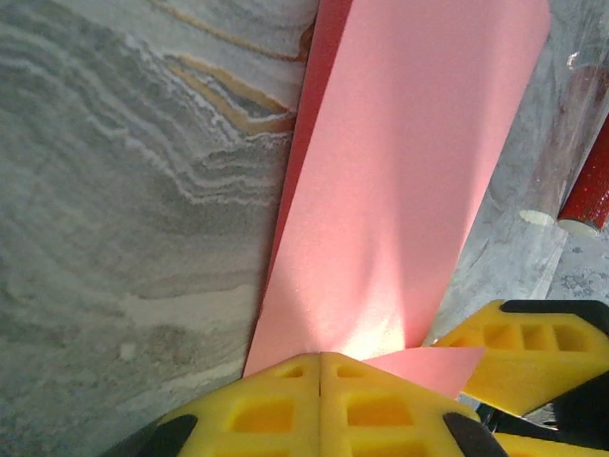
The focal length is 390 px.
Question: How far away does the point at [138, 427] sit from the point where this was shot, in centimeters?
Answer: About 6.1 centimeters.

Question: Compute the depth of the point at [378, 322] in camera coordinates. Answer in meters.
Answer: About 0.115 meters.

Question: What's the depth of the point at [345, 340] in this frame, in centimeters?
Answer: About 10.3 centimeters.

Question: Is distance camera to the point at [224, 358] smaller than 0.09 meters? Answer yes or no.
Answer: Yes.

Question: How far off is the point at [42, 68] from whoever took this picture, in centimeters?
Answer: About 3.8 centimeters.

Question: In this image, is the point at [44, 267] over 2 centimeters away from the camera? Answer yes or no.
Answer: Yes.

